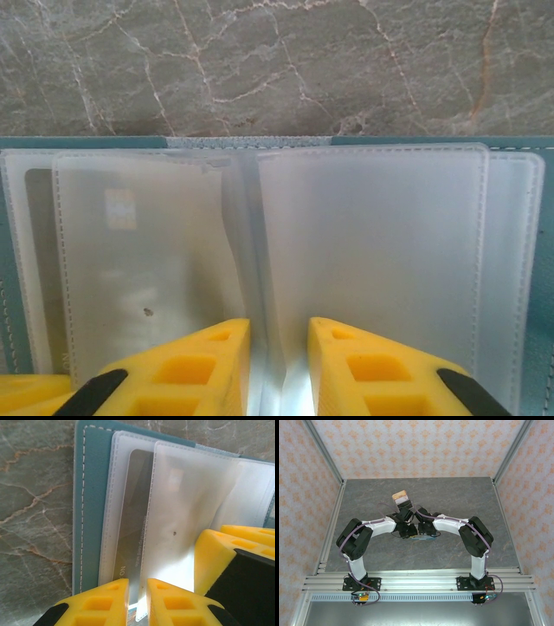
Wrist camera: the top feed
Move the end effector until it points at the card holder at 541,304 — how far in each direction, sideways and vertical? Go 0.062 m to the right and 0.016 m up.
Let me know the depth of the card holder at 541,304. It's roughly 0.080 m from the lens.
